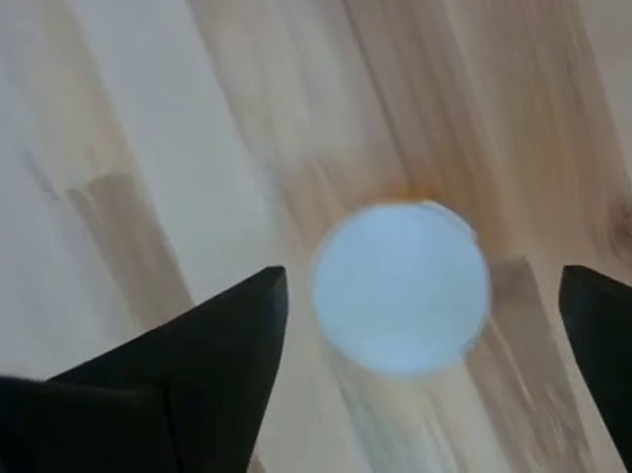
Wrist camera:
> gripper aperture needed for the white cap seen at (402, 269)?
My estimate is 4.4 centimetres.
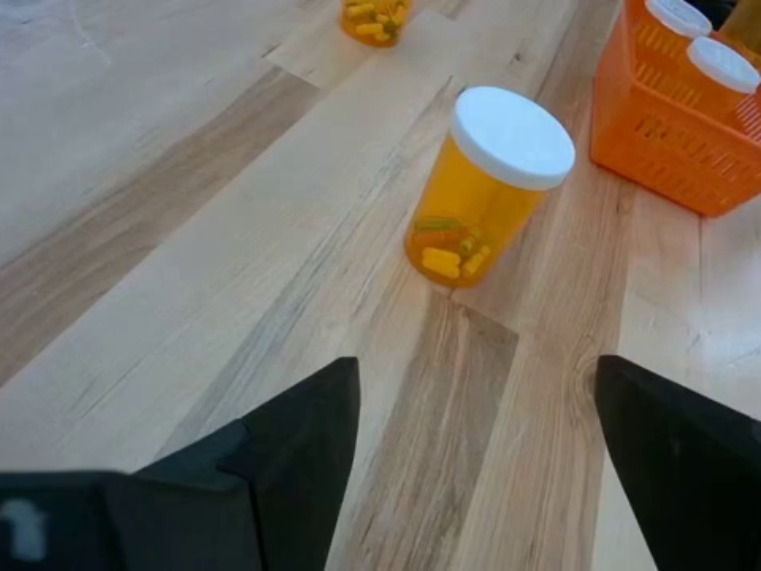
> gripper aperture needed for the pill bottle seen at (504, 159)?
My estimate is 3.9 centimetres.
